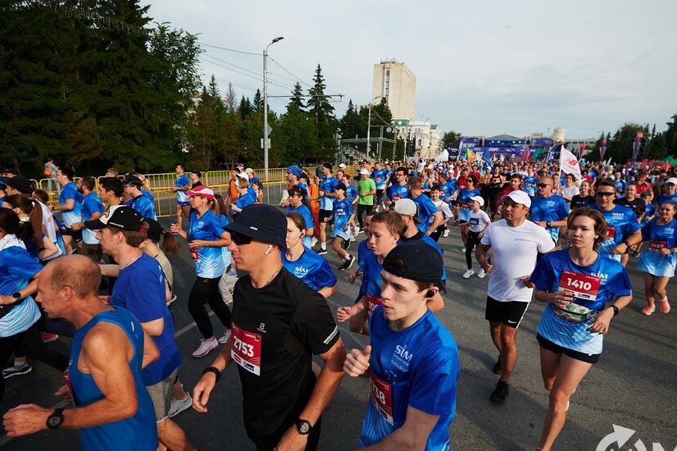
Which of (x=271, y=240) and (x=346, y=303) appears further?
(x=346, y=303)

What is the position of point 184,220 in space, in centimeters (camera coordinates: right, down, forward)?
(-609, -15, 1495)

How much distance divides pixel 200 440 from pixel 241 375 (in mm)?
1842

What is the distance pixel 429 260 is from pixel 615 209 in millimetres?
6379

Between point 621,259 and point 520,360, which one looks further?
point 621,259

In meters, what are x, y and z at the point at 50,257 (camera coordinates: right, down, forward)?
(-4.24, 0.48, 5.59)

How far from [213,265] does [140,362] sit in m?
2.93

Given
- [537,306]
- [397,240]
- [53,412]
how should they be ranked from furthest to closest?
[537,306] > [397,240] > [53,412]

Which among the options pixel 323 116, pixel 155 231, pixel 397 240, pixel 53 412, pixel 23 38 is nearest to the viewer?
pixel 53 412

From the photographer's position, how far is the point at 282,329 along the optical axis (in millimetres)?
2061

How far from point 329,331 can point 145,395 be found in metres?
1.25

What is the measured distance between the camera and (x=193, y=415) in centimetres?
392

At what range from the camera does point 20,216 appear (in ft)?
17.1

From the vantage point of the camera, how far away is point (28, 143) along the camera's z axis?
1060 inches

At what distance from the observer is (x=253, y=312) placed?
6.93 ft

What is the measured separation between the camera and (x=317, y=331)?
2024mm

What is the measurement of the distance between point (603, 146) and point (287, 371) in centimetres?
4451

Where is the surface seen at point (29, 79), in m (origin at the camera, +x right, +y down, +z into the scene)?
(-21.62, -10.19, 27.05)

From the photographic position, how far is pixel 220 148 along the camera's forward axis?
41.7 m

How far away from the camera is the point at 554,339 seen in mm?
3150

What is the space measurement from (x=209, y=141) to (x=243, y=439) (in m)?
40.3

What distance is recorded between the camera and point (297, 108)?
66498 mm

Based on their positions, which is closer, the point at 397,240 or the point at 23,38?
the point at 397,240
